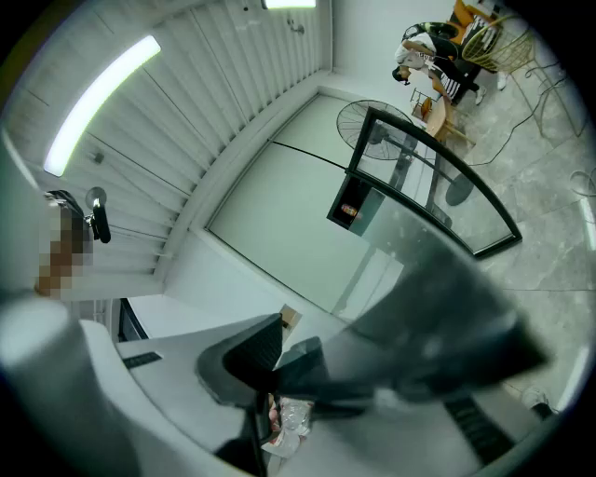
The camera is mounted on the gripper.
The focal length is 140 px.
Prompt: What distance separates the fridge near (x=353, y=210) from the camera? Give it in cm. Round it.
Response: Roughly 93 cm.

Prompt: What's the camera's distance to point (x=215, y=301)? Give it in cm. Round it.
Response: Roughly 153 cm.

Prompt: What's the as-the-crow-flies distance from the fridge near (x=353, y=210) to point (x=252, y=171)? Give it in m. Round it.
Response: Roughly 1.64 m.

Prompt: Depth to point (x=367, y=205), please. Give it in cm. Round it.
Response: Roughly 89 cm.

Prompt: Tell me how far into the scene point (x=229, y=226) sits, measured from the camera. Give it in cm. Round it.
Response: Roughly 180 cm.

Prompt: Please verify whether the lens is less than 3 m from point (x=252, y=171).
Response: Yes.

